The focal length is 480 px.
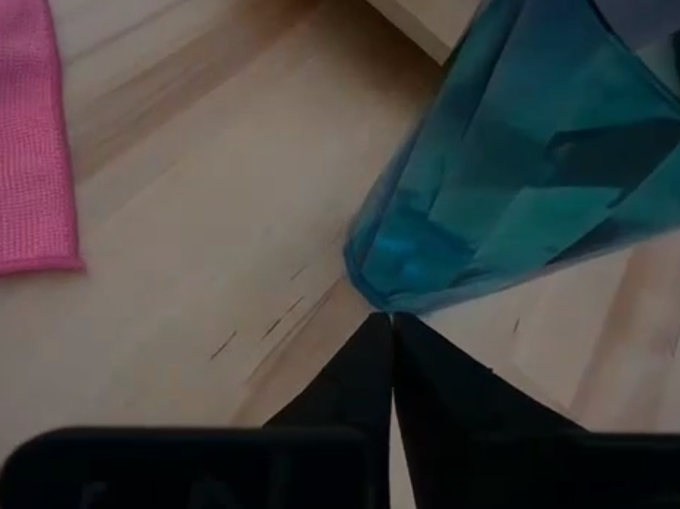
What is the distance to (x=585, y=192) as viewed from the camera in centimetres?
11.5

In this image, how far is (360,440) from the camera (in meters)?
0.036

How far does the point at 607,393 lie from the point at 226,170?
0.235 metres

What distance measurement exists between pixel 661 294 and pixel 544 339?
112mm

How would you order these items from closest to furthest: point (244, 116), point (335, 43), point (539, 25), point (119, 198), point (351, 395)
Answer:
point (351, 395) < point (539, 25) < point (119, 198) < point (244, 116) < point (335, 43)

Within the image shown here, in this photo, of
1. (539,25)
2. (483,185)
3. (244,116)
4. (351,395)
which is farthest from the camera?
(244,116)

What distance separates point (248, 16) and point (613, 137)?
232mm

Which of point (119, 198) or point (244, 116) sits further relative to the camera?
point (244, 116)

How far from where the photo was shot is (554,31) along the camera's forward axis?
9.5 cm

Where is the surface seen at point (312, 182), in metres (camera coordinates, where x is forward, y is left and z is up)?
(0.243, 0.014, 0.037)

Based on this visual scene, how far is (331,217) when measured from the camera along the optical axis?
0.785 feet

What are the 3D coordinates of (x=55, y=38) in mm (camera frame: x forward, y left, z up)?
(222, 133, 101)

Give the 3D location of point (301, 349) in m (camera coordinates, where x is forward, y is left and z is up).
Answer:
(0.208, 0.017, -0.042)

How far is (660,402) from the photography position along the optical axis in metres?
0.270

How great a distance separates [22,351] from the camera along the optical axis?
0.566ft

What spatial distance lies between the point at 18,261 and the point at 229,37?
0.522ft

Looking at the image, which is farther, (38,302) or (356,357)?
(38,302)

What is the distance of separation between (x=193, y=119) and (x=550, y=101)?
0.178 metres

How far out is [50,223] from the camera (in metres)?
0.187

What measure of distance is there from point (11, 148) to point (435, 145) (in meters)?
0.169

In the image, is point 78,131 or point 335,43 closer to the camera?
point 78,131

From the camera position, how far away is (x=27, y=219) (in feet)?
0.605

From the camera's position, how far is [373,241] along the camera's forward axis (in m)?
0.199
